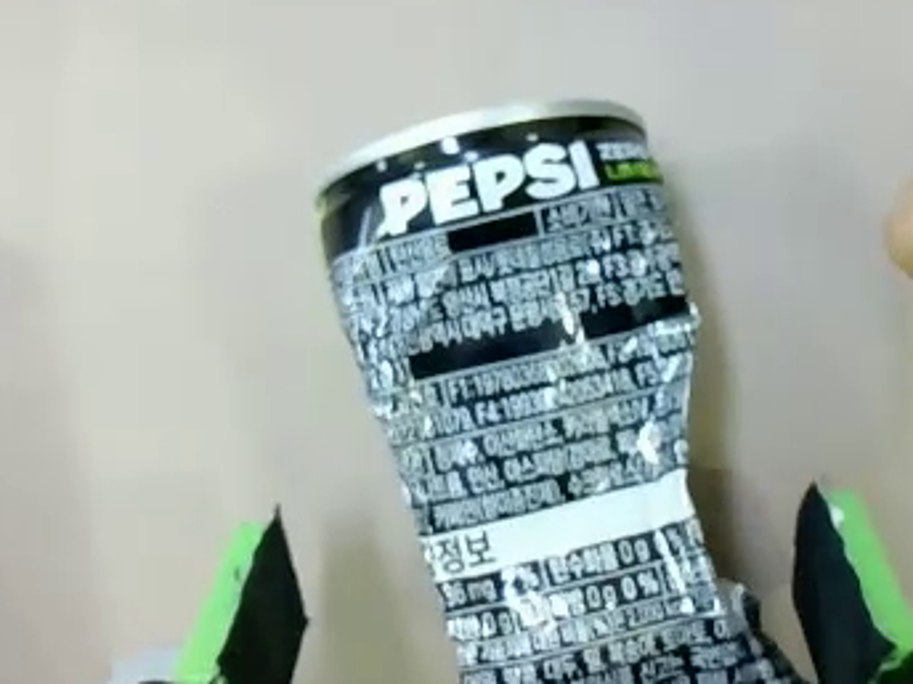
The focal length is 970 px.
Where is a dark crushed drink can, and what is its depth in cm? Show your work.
Pixel: (516, 311)
Endpoints: (419, 534), (686, 454)
Size in the image = sqrt((686 - 419)^2 + (534 - 454)^2) = 279 px
Physical size: about 3.5 cm
Depth = focal length * physical size / size in the image = 970 * 3.5 / 279 = 12.2 cm
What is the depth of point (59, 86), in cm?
19.4
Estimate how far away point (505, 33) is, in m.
0.175
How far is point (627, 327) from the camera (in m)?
0.121
